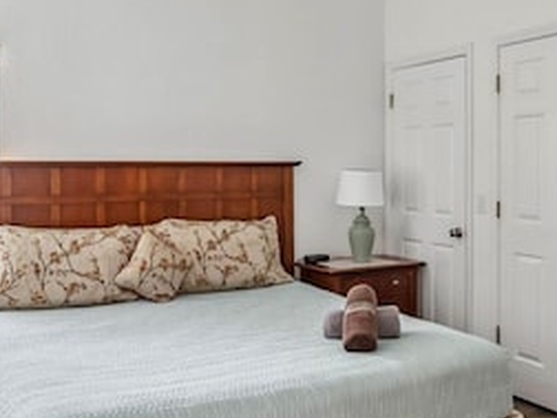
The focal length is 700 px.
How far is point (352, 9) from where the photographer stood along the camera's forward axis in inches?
189

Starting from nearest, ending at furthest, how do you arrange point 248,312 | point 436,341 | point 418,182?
point 436,341 → point 248,312 → point 418,182

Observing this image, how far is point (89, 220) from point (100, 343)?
1321 millimetres

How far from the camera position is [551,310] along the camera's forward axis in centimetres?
366

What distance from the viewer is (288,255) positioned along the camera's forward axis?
4506 mm

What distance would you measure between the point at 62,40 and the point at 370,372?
2611 mm

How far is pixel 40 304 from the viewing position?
335 centimetres

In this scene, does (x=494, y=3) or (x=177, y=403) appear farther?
(x=494, y=3)

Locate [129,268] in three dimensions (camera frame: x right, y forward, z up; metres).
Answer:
(-0.74, 3.58, -0.30)

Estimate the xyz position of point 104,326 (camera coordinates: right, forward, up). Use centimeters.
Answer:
(-73, 304, -50)

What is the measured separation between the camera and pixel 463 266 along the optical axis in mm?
4242

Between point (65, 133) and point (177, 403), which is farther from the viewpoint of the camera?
point (65, 133)

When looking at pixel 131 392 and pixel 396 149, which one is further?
pixel 396 149

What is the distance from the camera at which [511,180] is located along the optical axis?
3.88 m

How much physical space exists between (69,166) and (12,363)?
1.60m

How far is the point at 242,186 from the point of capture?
4353 mm

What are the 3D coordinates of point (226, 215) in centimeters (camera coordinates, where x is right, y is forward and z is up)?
(-30, 430, -4)

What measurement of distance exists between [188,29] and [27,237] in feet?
5.21

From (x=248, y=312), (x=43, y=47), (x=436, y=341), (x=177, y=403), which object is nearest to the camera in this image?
(x=177, y=403)

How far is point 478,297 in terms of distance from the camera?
4.13m

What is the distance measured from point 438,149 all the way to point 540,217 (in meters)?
0.93

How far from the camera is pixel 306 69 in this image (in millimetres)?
4640

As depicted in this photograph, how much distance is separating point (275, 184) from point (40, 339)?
201 cm
